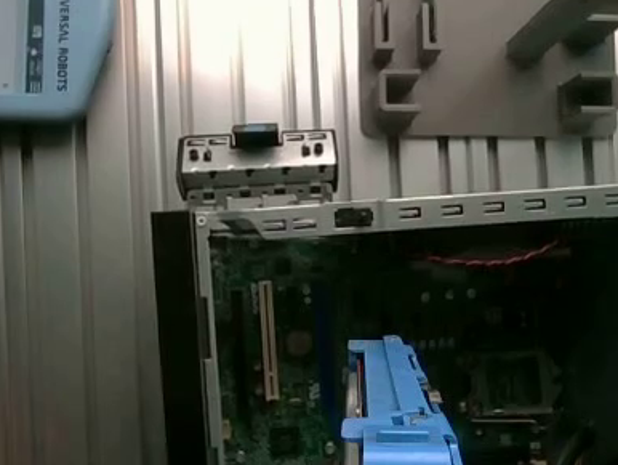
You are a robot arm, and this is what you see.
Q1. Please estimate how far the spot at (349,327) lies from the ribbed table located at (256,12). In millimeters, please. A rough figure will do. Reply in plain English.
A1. Around 254 mm, point to point.

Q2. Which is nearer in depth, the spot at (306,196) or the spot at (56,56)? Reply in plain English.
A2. The spot at (306,196) is in front.

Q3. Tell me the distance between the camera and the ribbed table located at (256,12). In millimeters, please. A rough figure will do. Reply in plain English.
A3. Somewhere near 500 mm.

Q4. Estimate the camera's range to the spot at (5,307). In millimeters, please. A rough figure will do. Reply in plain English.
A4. The camera is 484 mm from the spot at (5,307).

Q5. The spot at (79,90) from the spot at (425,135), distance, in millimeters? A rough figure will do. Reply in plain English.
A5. Roughly 256 mm.

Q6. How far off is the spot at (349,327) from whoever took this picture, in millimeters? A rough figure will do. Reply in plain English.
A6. It's roughly 469 mm from the lens.

